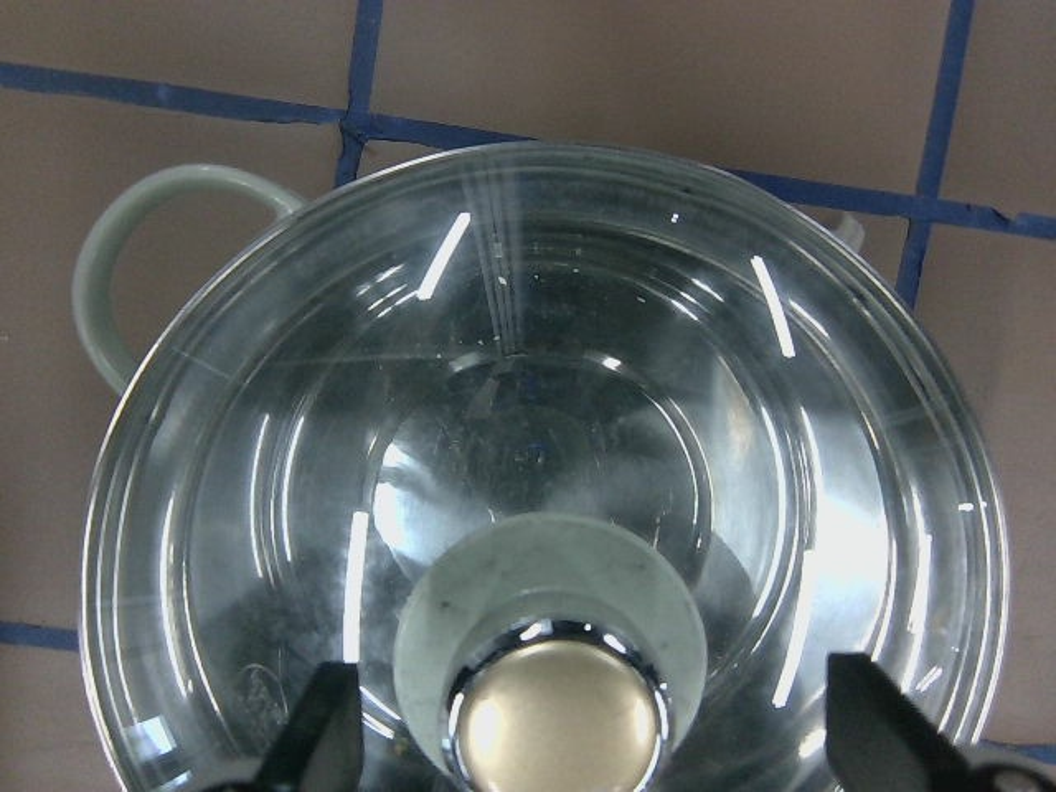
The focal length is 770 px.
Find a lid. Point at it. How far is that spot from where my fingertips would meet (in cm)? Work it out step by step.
Where the fingertips would meet: pixel (588, 674), depth ≈ 16.0 cm
Lid: pixel (551, 395), depth ≈ 25.1 cm
Forward = object depth − fingertip depth = 25.1 − 16.0 = 9.1 cm
Right of the fingertips ≈ -0.5 cm
Down from the fingertips ≈ -5.9 cm
Straight-line distance = √(forward² + right² + down²) = √(9.1² + (-0.5)² + (-5.9)²) = 10.9 cm
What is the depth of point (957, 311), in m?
0.325
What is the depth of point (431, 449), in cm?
25.1
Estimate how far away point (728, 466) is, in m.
0.251
